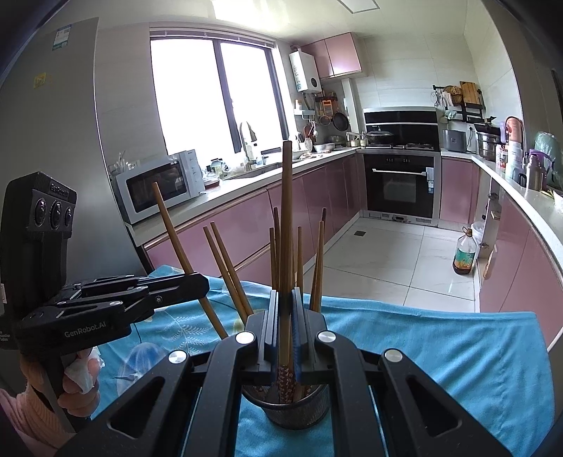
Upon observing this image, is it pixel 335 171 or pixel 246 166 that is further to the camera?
pixel 335 171

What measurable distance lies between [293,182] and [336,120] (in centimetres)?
166.0

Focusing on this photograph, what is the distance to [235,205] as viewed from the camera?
3.366 ft

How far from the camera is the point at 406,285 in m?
1.30

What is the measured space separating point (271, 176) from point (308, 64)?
6.206 ft

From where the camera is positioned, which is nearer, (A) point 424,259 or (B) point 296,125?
(A) point 424,259

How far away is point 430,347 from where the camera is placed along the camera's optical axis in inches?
8.84

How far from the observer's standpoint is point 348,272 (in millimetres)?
1571

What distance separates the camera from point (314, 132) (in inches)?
87.16

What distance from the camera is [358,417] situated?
4.1cm

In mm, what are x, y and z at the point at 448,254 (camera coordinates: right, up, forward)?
(1406, -95, 1434)

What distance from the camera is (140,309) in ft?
0.32

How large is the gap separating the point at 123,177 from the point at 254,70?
1.85 meters

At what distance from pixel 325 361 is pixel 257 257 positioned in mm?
1134

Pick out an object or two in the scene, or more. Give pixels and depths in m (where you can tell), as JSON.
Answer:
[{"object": "tiled kitchen floor", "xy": [387, 260], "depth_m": 1.588}, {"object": "microwave", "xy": [139, 191], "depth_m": 0.812}, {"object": "black mesh holder", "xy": [294, 410]}]

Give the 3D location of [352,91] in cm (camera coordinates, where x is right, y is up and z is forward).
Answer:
(87.0, 188.9, 209.7)

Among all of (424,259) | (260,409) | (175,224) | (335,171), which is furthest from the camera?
(335,171)

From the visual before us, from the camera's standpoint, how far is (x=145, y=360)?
0.29 meters
